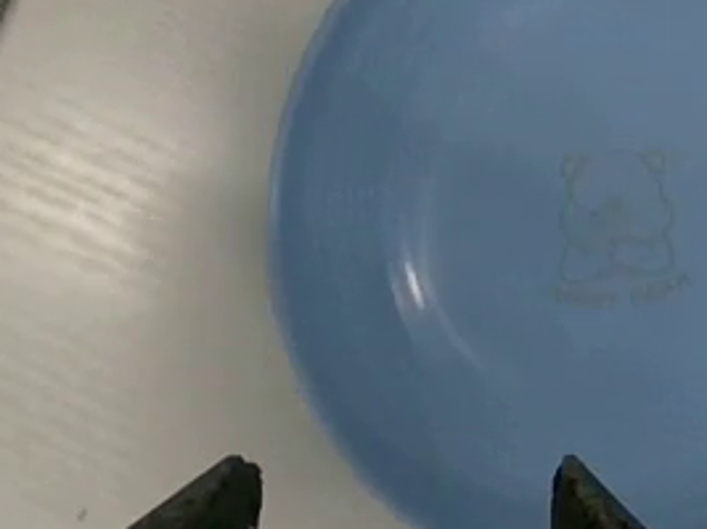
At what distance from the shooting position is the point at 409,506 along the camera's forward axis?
0.906 feet

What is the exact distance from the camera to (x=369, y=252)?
0.280 m

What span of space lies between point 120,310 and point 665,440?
0.512 feet

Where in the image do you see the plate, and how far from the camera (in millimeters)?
[636,202], 288 millimeters

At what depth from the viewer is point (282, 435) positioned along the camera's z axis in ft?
0.937

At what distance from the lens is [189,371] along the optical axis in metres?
0.282

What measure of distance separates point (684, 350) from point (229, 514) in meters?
0.193

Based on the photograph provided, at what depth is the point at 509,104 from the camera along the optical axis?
283 mm

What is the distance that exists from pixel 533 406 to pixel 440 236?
55mm

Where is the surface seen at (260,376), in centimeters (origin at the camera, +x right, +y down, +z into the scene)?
(-2.5, 3.1, 28.4)

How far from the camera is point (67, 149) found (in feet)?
0.901

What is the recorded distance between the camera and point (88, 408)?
28.0cm

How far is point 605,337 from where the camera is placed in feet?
0.952

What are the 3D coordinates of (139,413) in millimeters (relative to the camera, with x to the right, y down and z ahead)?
(-57, 40, 281)
